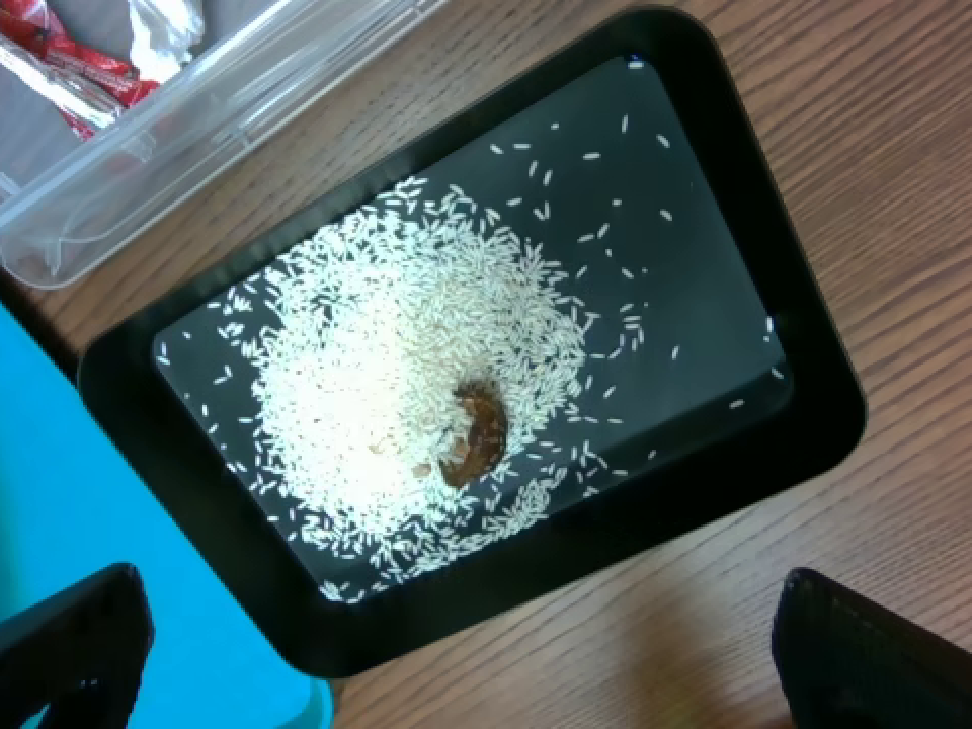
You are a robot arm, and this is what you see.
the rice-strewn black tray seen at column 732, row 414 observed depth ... 0.293 meters.
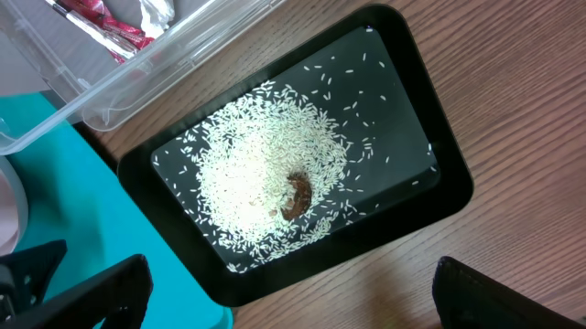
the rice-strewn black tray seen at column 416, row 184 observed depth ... 0.292 meters.
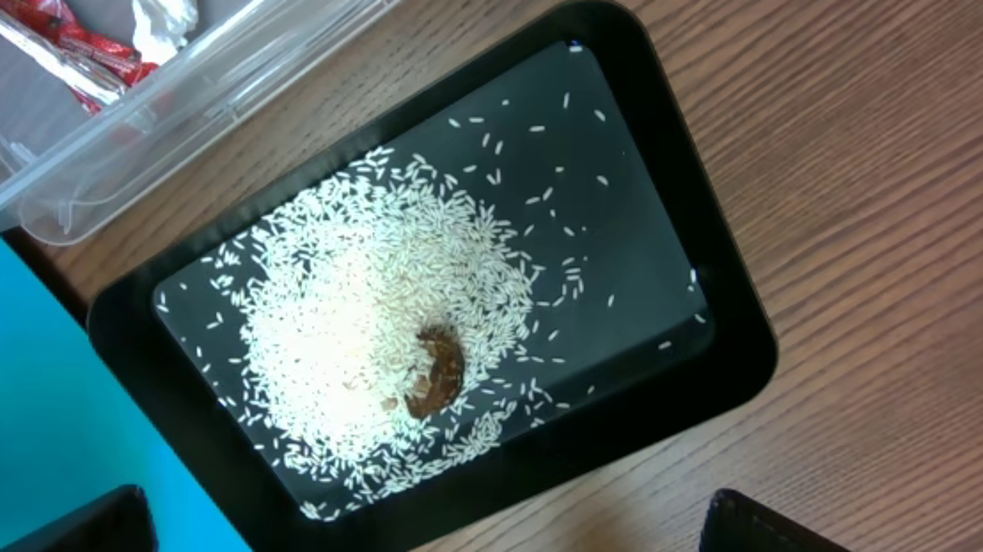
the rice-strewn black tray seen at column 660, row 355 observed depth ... 0.294 meters.
